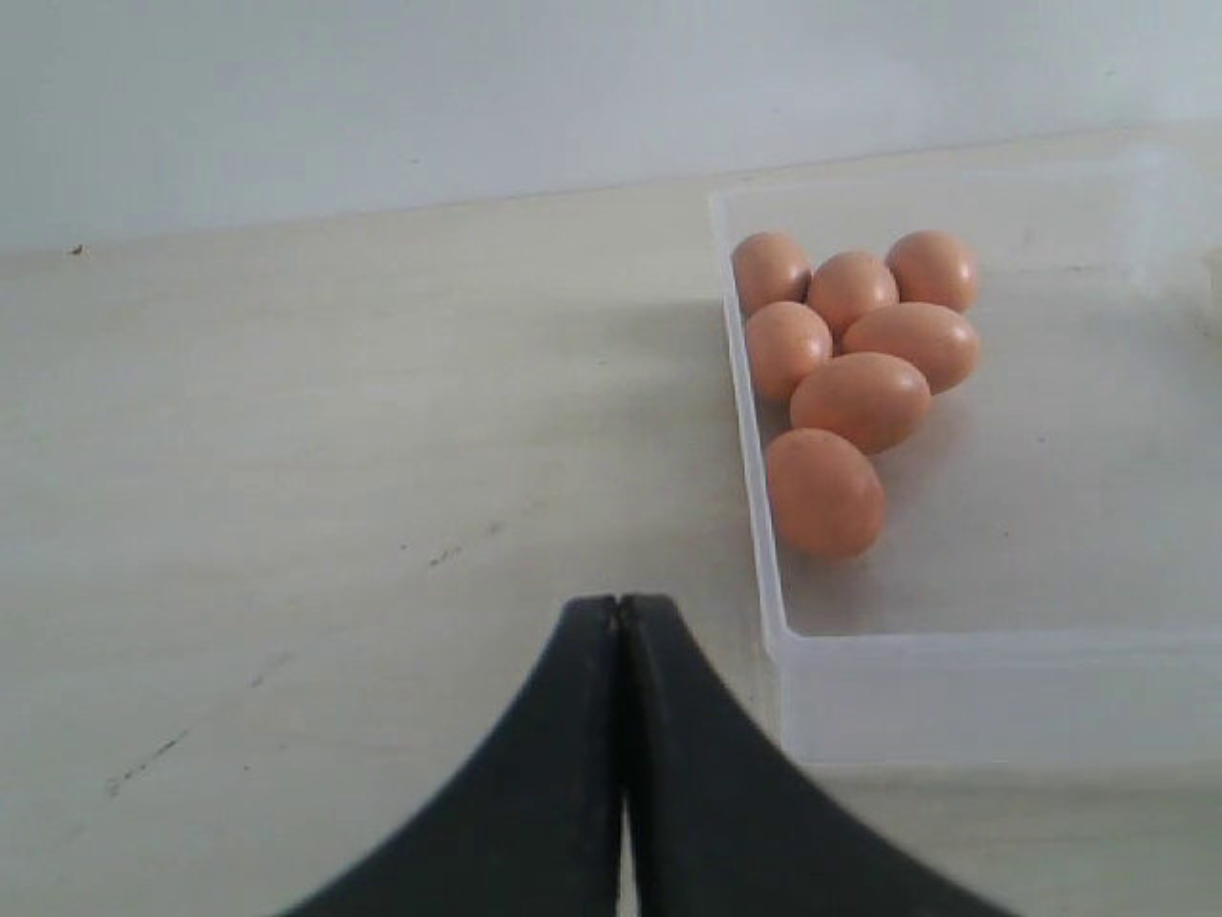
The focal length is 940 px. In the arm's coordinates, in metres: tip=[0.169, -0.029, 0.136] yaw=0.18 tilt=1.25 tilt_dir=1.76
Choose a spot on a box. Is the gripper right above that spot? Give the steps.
Box: pixel (995, 648)
Where the gripper would land: below the picture
Error right in the picture ≈ 0.094 m
Error up in the picture ≈ 0.075 m
Picture right, in the arm's axes = (cos(yaw), sin(yaw)) = (cos(0.18), sin(0.18)) = (0.984, 0.179)
Picture up, in the arm's axes = (-sin(yaw), cos(yaw)) = (-0.179, 0.984)
Move = error right · picture right + error up · picture up = 0.094 · (0.984, 0.179) + 0.075 · (-0.179, 0.984) = (0.079, 0.091) m
Goal = tip + move = (0.169, -0.029) + (0.079, 0.091) = (0.248, 0.062) m
Length of the move = √(0.079² + 0.091²) = 0.121 m
Lined up (within 0.02 m)? 0.121 ≥ 0.02, so no
